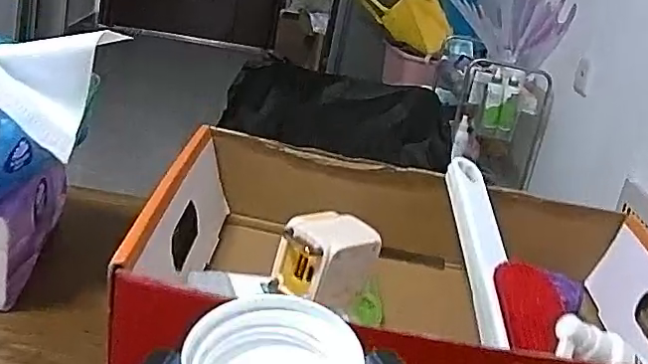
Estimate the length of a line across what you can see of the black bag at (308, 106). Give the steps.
Physical span ~ 47.5 cm
Endpoints: (228, 91), (450, 135)
Span in pixels = sqrt((450 - 228)**2 + (135 - 91)**2) = 226 px
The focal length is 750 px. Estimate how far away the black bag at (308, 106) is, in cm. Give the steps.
Depth = focal length * physical span / span in pixels = 750 * 47.5 / 226 = 157.6 cm
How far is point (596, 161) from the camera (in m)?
1.64
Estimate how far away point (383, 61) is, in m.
2.85
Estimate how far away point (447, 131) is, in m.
1.54
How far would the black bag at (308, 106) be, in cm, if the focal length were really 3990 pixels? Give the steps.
Depth = focal length * physical span / span in pixels = 3990 * 47.5 / 226 = 838.6 cm
